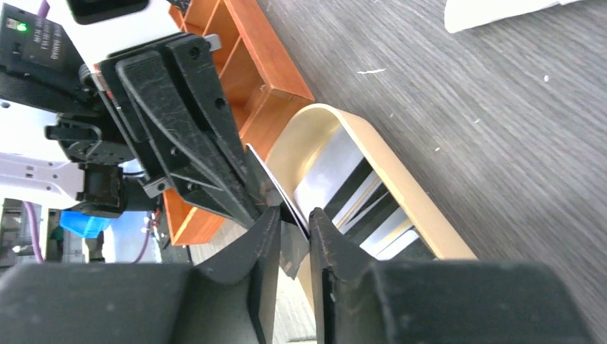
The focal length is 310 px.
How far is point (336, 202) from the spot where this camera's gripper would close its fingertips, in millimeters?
91

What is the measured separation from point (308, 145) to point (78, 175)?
383 mm

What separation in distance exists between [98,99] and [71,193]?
25.0cm

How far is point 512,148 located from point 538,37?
0.06m

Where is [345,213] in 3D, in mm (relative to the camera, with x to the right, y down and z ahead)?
(33, 27, 227)

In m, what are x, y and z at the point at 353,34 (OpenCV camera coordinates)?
(0.044, -0.116, 0.253)

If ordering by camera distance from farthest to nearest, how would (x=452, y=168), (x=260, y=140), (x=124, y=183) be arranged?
(x=124, y=183), (x=260, y=140), (x=452, y=168)

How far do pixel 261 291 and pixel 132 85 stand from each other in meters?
0.14

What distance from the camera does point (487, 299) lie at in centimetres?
3.1

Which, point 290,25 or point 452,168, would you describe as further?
point 290,25

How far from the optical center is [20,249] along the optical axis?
3165 millimetres

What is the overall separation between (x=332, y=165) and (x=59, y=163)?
0.41 metres

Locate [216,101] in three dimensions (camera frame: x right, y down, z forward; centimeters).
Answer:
(-5.2, -4.6, 19.3)

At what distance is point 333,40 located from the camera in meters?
0.27

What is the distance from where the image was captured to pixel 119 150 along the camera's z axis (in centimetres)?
29.6

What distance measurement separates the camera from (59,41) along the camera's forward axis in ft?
0.69

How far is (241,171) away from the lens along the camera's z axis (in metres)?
0.18

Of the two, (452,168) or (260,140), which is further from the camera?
(260,140)

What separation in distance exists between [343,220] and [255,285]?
0.536 ft

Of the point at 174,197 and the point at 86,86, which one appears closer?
the point at 86,86

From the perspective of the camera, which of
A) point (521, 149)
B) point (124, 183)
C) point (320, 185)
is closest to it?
point (521, 149)

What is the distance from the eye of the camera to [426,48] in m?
0.20

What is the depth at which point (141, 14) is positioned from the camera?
7.11 inches

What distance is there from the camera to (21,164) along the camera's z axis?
1.294 feet

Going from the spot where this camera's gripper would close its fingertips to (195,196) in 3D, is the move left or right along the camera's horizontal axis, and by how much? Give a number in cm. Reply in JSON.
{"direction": "left", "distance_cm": 7.1}

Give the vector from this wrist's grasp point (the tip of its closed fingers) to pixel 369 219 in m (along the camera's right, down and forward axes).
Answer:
(0.049, 0.011, 0.055)

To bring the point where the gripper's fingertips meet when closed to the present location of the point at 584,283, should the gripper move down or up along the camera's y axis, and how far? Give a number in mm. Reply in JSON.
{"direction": "down", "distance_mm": 30}
